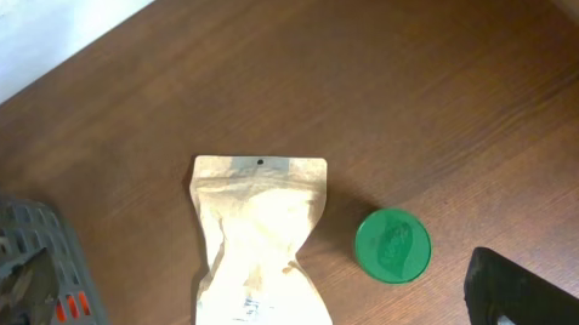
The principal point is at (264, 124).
[request] Give the beige paper pouch's coordinates in the camera frame, in centimetres, with axes x forward, y right, z down.
[reply] (43.1, -0.6, 7.5)
[request] To reach the green-lidded jar, what x, y, z offset in centimetres should be added to the fingertip position? Axes are the camera's: x forward, y right, z down.
[reply] (25.3, 11.4, 7.3)
